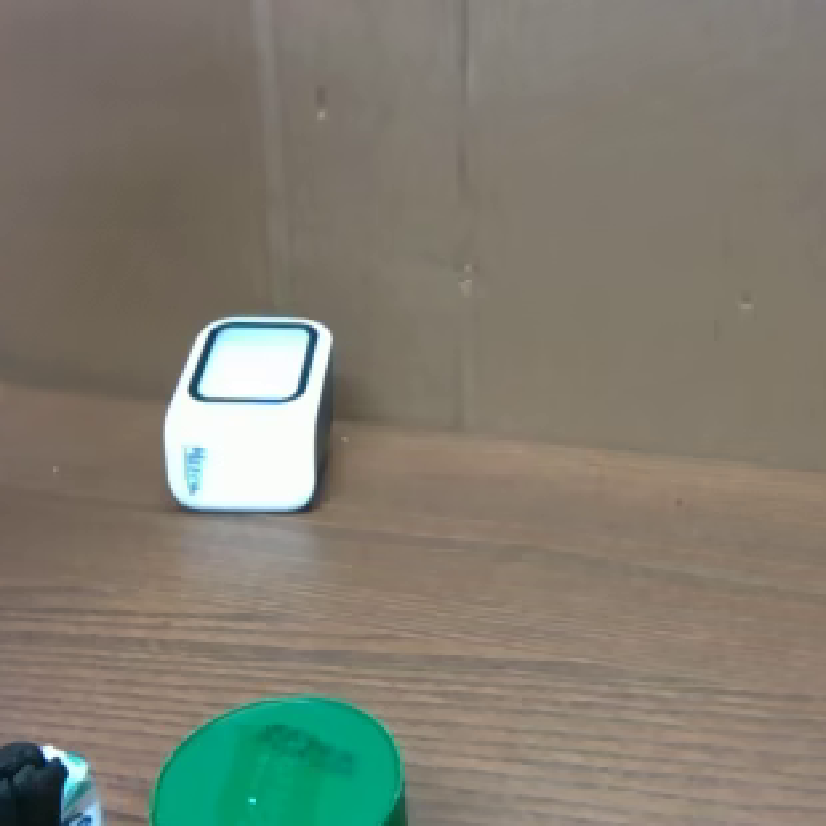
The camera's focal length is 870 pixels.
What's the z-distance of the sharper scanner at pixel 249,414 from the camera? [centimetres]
Maybe 51.2 centimetres.
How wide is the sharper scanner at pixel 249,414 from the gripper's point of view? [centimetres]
Probably around 9.5 centimetres.
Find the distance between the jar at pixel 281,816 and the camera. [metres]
The jar at pixel 281,816 sits about 0.212 metres away.
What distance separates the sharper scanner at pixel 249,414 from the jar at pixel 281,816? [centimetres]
Approximately 33.8 centimetres.
